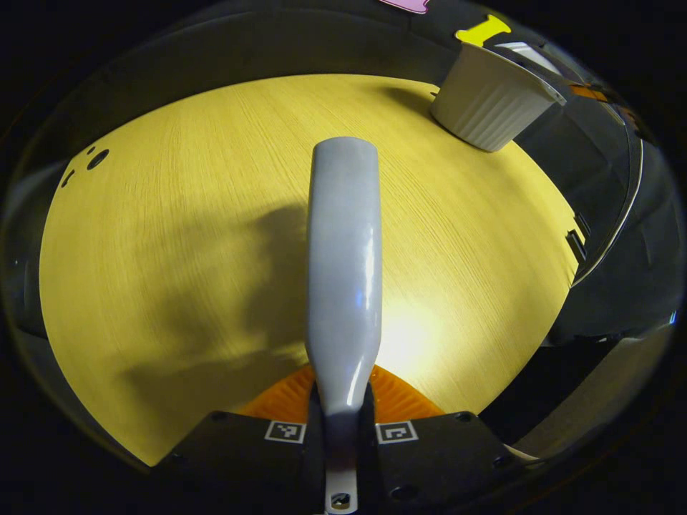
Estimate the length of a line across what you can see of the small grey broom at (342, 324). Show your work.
Real span ≈ 3.3 cm
Edge pixels: (307, 324), (381, 325)
Span in the image = √((381 - 307)² + (325 - 324)²) = 74 px
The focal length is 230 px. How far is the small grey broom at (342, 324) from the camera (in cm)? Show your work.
Distance = focal length · real span / span in the image = 230 · 3.3 / 74 = 10.3 cm
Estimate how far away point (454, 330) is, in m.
0.174
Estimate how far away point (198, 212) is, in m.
0.162
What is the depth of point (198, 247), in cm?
15.6
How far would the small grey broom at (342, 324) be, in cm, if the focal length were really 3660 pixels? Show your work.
Distance = focal length · real span / span in the image = 3660 · 3.3 / 74 = 163.2 cm
